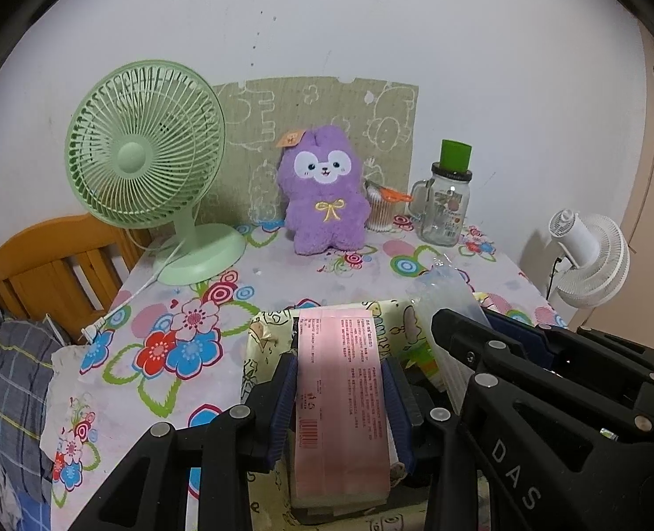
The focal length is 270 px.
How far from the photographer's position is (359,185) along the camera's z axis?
43.3 centimetres

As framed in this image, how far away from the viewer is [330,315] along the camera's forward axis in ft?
0.458

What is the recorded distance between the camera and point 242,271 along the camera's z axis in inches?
15.89

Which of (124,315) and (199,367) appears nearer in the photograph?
(199,367)

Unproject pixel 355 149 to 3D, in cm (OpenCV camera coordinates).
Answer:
(5.2, -22.4, 48.4)

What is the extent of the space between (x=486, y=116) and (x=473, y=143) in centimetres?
7.7

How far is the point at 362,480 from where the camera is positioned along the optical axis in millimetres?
83

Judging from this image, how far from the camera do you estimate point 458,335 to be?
0.104 meters

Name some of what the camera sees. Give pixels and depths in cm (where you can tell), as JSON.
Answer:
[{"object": "pink soft packet", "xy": [343, 406], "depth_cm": 10.4}, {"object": "wooden headboard", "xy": [52, 265]}, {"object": "green desk fan", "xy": [149, 160], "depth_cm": 23.5}, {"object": "purple plush rabbit", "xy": [323, 195], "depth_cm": 40.4}, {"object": "clear packet", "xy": [449, 301]}, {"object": "cotton-swab pot", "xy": [380, 208], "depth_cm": 47.5}]

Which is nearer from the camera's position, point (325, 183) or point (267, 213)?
point (325, 183)

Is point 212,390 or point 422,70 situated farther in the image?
point 422,70

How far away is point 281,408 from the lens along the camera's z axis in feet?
0.266

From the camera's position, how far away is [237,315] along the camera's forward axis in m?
0.325

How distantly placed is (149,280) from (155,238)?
0.188 meters

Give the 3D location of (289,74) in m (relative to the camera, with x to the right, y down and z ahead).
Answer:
(-0.067, -0.338, 0.388)

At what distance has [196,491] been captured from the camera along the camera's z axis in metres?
0.148

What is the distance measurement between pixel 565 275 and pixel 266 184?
790mm

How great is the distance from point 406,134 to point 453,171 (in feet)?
0.458
